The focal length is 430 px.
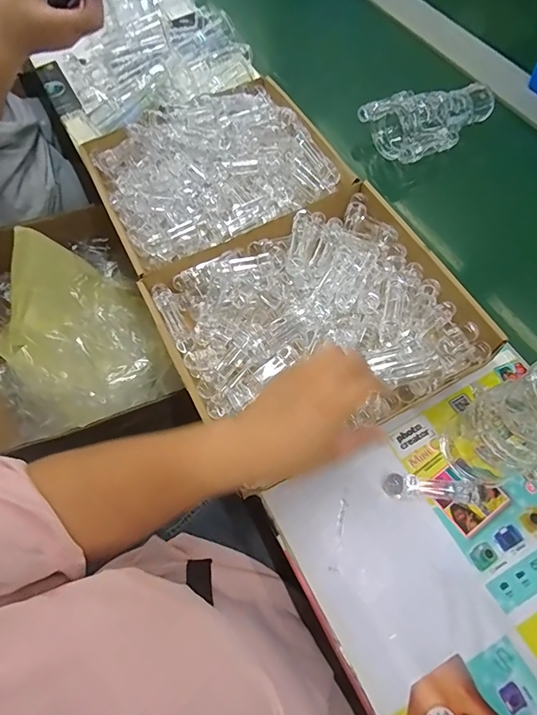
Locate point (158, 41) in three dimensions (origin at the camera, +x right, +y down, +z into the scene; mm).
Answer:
(-178, -511, 701)

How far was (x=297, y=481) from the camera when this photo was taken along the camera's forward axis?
443 millimetres

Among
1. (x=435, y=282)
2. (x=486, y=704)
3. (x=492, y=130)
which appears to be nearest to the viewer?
(x=486, y=704)

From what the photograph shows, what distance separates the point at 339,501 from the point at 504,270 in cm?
73.8

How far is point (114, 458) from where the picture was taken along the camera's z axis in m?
0.346

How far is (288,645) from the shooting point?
1.406ft

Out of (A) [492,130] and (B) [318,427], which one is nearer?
(B) [318,427]

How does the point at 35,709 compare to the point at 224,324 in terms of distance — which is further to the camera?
the point at 224,324

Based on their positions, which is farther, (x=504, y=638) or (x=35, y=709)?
(x=504, y=638)

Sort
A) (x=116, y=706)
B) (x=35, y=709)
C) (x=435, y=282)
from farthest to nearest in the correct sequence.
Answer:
(x=435, y=282), (x=116, y=706), (x=35, y=709)

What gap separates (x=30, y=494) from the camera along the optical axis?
32.2cm

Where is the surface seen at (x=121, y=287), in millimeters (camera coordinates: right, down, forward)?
(-276, -132, 813)

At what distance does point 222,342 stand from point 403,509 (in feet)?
0.839

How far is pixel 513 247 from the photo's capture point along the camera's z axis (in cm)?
90.5

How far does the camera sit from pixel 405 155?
63.1cm

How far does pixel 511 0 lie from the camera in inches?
44.63

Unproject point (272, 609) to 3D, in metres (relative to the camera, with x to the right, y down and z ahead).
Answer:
(0.004, 0.268, 0.461)

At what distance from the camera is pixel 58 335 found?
746 millimetres

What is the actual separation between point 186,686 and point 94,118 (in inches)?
28.53

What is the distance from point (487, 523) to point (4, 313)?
0.830 m

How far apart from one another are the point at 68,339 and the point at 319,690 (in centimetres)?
62.6

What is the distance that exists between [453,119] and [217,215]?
384mm

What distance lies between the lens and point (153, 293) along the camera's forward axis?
1.679 feet
